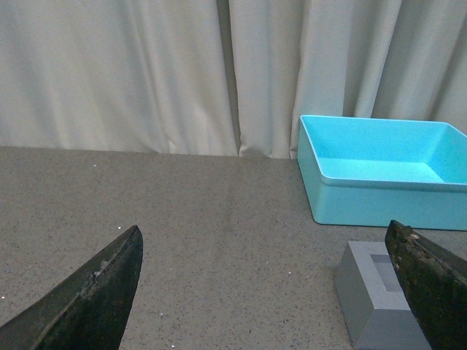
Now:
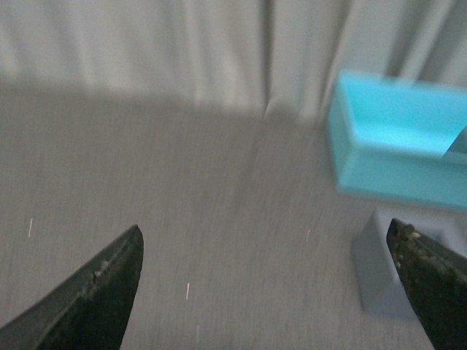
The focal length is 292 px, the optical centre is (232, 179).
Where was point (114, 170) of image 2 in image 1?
[91, 228]
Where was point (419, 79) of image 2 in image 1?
[371, 117]
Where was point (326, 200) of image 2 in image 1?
[304, 237]
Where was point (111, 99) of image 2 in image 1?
[86, 156]
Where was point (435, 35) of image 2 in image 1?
[379, 78]
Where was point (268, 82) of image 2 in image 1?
[237, 128]
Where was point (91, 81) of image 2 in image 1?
[65, 140]
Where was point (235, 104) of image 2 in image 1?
[208, 151]
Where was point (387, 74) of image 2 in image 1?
[345, 113]
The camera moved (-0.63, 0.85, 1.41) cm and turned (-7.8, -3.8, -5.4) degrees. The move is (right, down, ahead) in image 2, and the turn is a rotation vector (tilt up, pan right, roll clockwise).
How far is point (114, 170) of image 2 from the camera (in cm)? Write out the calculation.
In image 1: (91, 228)
Lens distortion: small
With the camera's turn undone = (91, 228) rotated by (7.8, 3.8, 5.4) degrees = (114, 175)
Parallax in y = 175 − 170 = 5 px, too small to triangulate
Depth by eye ≈ 47.0 cm
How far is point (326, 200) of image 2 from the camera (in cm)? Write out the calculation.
In image 1: (304, 237)
Lens distortion: small
With the camera's turn undone = (304, 237) rotated by (7.8, 3.8, 5.4) degrees = (319, 205)
Parallax in x = 319 − 326 = -7 px, too small to triangulate
Depth by eye ≈ 45.3 cm
